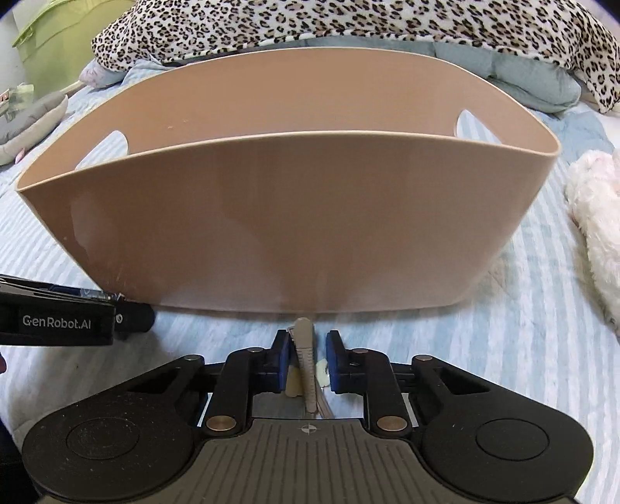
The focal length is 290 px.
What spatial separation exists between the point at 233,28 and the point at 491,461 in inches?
31.96

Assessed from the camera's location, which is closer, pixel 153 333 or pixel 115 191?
pixel 115 191

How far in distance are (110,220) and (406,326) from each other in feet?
0.541

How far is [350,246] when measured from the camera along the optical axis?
113 mm

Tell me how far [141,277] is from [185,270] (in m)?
0.032

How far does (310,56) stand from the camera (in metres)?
0.202

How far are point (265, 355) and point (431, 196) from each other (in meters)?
0.080

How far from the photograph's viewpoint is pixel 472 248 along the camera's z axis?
11.4cm

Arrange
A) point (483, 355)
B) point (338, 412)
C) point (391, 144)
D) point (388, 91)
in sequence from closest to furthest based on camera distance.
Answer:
point (391, 144)
point (338, 412)
point (483, 355)
point (388, 91)

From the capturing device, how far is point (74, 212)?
3.74 inches

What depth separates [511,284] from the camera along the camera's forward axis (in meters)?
0.174

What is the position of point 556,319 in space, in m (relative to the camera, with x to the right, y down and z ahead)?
(0.181, 0.035, 0.152)

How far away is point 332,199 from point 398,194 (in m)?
0.022

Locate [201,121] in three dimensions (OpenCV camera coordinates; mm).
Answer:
(-108, -150, 246)

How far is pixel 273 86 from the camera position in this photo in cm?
22.4

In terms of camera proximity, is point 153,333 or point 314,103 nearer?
point 153,333

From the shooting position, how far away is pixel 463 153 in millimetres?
74

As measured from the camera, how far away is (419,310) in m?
0.170

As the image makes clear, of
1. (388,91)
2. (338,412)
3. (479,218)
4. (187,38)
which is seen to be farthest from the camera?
(187,38)

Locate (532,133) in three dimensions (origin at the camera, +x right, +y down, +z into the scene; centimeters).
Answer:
(11.3, -7.1, 10.1)

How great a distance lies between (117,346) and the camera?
159 mm

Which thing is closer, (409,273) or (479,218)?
(479,218)

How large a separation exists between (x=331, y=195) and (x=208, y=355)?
0.119 m
